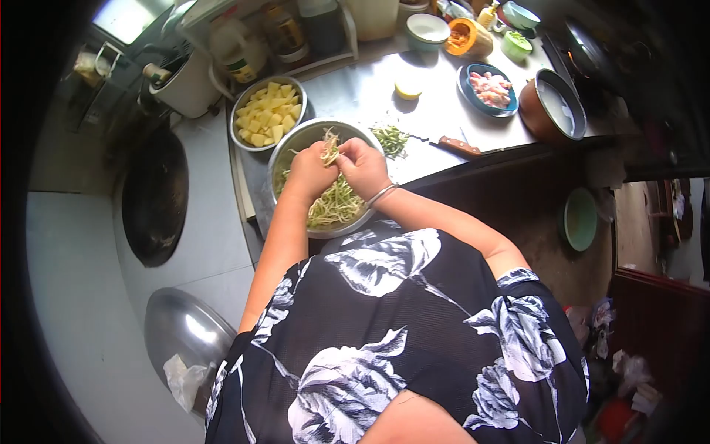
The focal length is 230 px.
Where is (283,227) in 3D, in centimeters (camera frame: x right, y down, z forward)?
(-12.3, -0.3, 30.1)

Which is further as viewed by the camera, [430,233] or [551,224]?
[551,224]

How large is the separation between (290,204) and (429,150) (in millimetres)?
386

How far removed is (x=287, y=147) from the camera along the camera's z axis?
0.450m

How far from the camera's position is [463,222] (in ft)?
1.071

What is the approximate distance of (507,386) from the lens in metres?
0.116

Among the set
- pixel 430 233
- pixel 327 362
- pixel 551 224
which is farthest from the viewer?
pixel 551 224

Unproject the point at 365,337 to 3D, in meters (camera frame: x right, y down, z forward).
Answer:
(-0.006, 0.093, 0.181)

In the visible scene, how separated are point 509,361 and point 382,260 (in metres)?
0.172

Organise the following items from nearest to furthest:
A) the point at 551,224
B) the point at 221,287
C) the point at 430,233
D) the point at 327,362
the point at 327,362 < the point at 430,233 < the point at 221,287 < the point at 551,224

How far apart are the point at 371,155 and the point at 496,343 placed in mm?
296

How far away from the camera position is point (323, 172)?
1.108 feet

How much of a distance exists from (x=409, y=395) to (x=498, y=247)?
0.785 ft

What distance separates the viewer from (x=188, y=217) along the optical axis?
48.2 cm

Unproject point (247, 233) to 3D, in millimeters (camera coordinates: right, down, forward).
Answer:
(-320, 11, 524)

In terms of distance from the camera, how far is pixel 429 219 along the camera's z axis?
1.088ft

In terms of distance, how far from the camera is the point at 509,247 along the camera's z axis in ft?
0.953

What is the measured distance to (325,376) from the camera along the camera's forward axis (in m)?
0.153

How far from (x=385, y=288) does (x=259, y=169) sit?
1.626 feet

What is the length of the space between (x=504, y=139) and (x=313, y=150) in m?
0.524

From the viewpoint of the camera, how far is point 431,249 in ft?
0.822

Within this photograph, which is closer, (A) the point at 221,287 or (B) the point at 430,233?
(B) the point at 430,233
